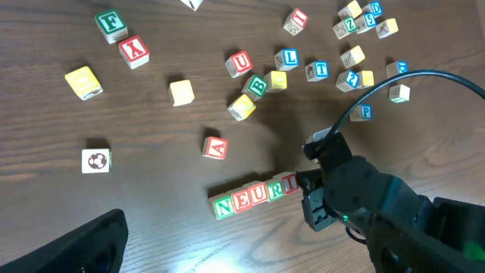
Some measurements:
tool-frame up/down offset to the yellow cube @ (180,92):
down by 2.9cm
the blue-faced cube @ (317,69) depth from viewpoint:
46.1cm
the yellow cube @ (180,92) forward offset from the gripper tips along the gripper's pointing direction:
28.5cm
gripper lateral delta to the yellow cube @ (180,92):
left by 9.4cm
